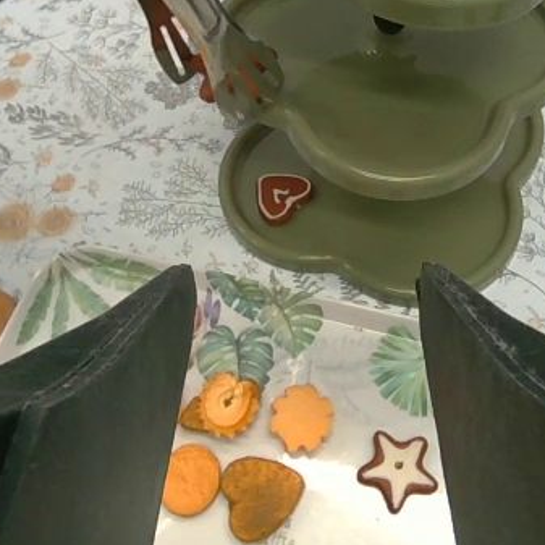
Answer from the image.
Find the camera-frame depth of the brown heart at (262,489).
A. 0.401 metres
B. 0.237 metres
A.
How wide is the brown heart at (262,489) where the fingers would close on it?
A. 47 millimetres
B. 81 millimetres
A.
